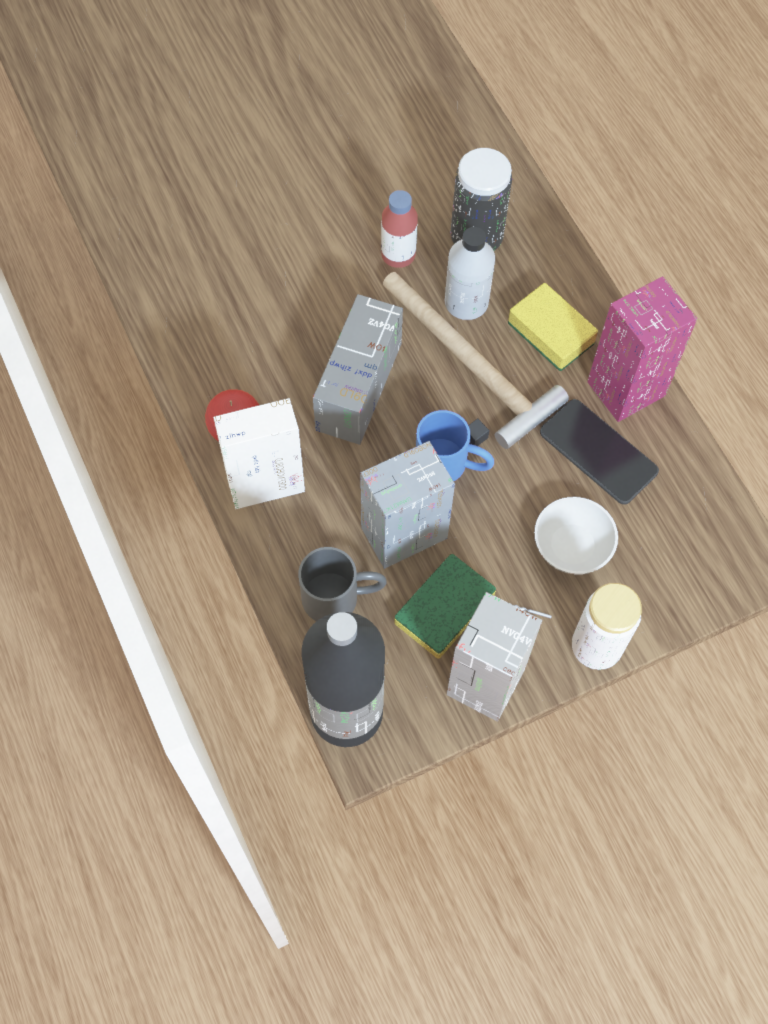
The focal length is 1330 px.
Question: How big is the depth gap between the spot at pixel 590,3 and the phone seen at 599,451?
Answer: Around 1.45 m deeper.

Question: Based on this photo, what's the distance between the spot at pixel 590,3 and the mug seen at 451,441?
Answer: About 1.88 m, straight-line.

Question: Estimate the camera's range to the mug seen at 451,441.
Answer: Approximately 1.75 m.

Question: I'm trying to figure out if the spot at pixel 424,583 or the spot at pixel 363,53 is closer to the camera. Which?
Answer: The spot at pixel 424,583 is in front.

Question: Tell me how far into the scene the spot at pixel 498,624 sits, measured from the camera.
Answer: 1.46 m, roughly.

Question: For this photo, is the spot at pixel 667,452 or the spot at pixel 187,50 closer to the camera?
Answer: The spot at pixel 667,452 is closer.

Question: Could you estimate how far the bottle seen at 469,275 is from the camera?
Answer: 1.74 m.

